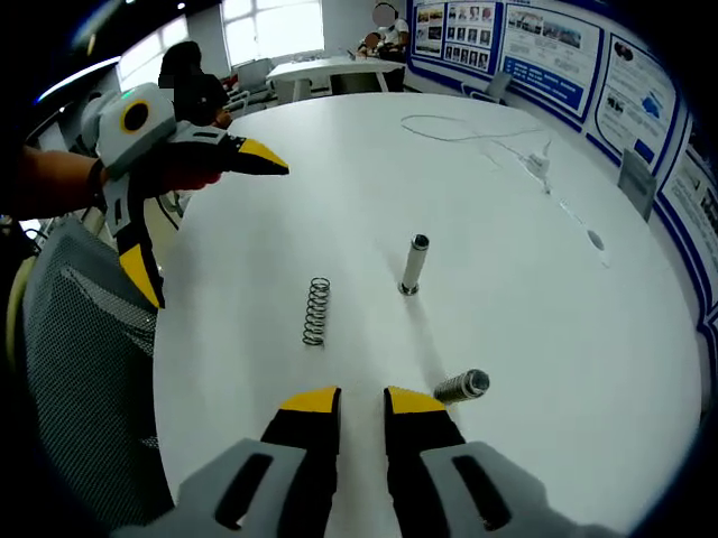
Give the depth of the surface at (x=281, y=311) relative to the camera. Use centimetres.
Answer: Approximately 18.4 cm.
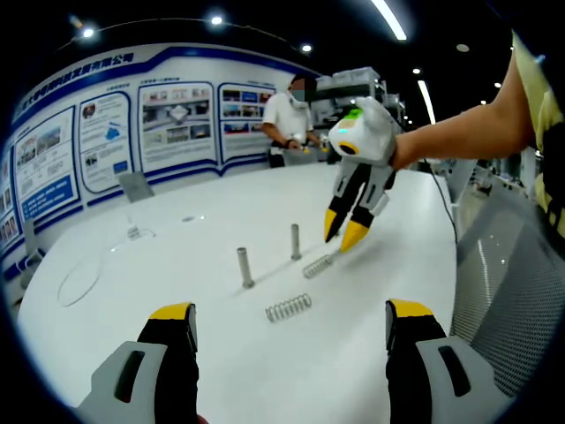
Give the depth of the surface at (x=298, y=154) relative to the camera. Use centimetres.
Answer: Approximately 156.9 cm.
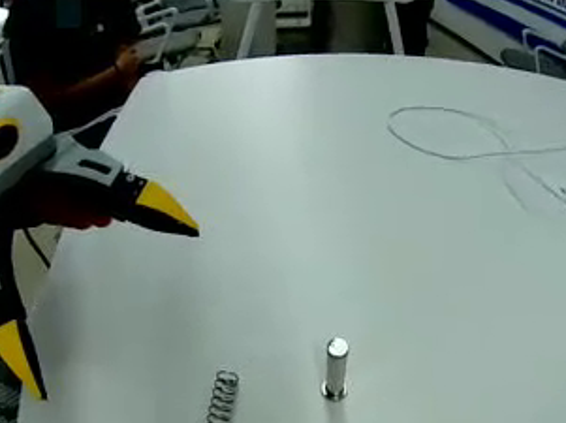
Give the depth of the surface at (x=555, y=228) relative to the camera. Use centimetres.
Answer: Approximately 35.4 cm.
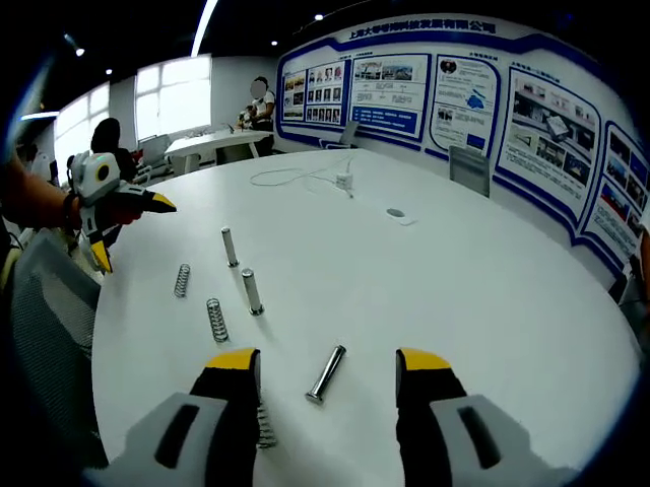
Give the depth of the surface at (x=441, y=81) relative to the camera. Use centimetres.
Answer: Approximately 136.8 cm.
